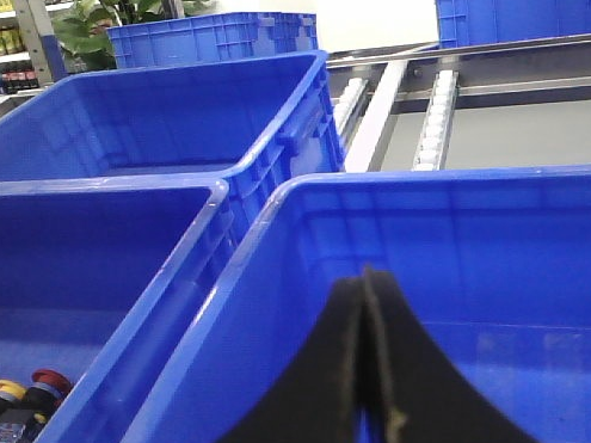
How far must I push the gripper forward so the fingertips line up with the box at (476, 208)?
32.8 cm.

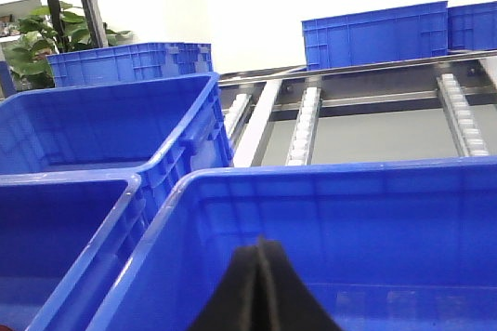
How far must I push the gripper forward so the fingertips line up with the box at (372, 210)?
32.4 cm.

